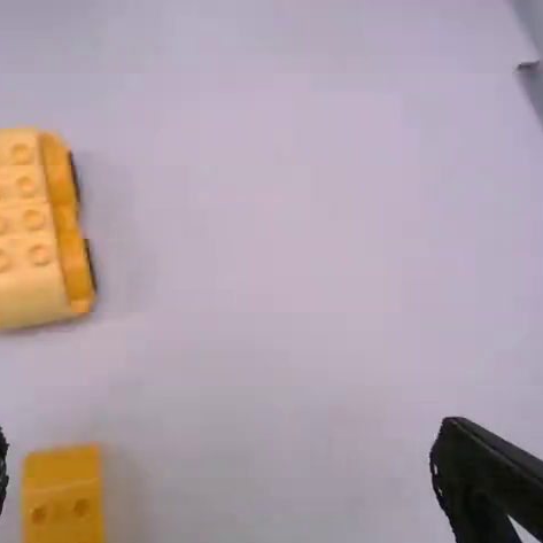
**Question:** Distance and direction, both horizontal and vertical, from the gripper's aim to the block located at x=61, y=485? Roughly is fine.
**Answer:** left 7 cm and down 8 cm

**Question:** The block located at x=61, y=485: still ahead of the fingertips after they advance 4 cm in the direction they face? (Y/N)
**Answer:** Y

